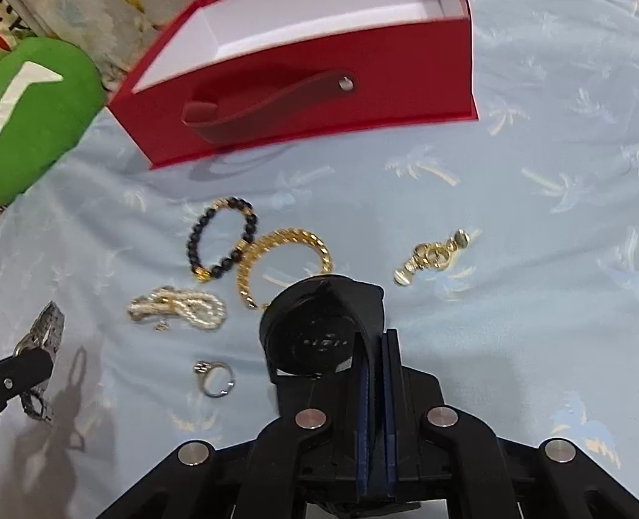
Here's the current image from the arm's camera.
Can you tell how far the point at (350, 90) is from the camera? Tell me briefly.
About 10.5 inches.

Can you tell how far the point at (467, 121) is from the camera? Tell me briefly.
About 10.7 inches.

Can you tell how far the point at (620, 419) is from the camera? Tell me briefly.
About 4.6 inches.

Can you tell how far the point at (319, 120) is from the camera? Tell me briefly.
About 11.7 inches.

